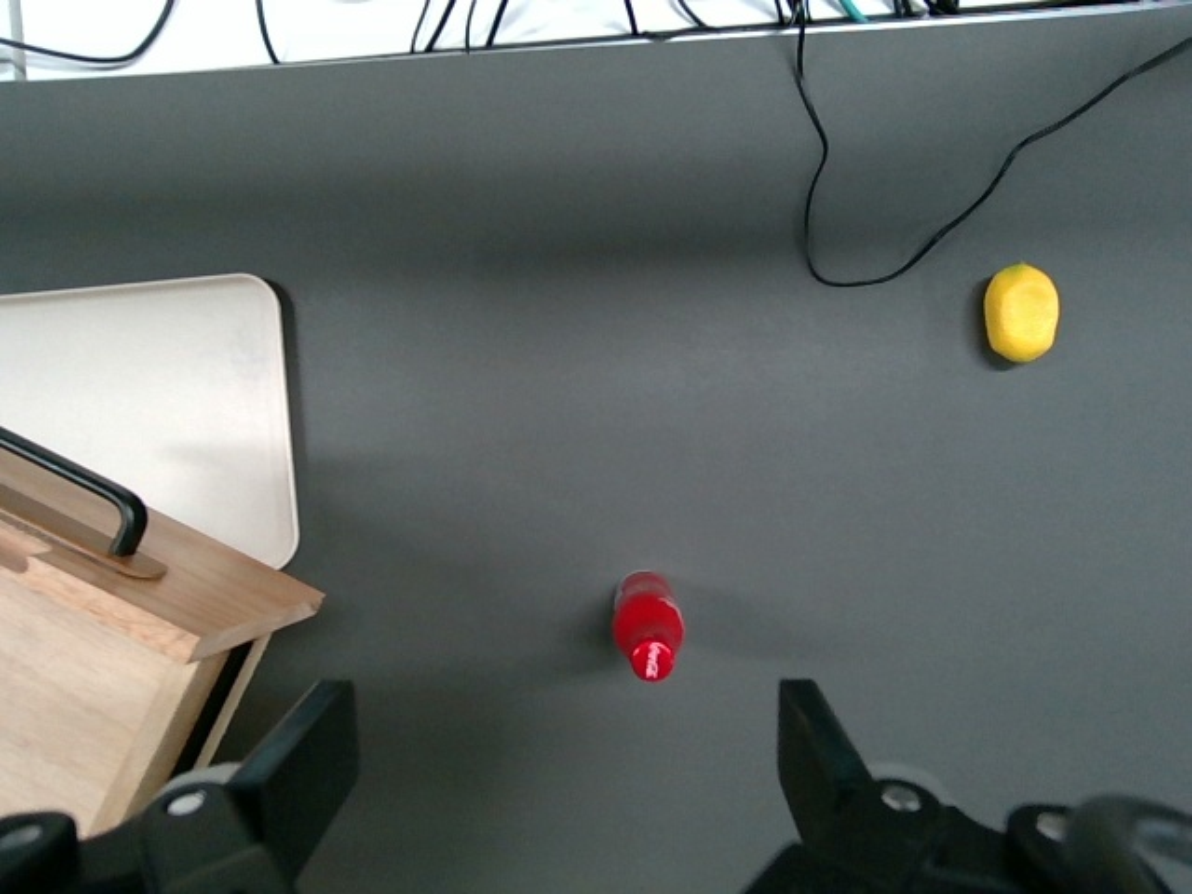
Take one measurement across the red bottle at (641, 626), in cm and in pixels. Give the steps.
Actual span ≈ 5.0 cm
Edge pixels: (613, 626), (682, 626)
Span in the image = 682 - 613 = 69 px
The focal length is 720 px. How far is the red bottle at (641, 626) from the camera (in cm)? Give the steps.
Distance = focal length · actual span / span in the image = 720 · 5.0 / 69 = 52.2 cm
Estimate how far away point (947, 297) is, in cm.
62.9
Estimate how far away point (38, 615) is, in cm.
43.6
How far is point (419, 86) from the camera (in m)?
0.64
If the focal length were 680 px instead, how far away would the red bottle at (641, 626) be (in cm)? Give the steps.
Distance = focal length · actual span / span in the image = 680 · 5.0 / 69 = 49.3 cm
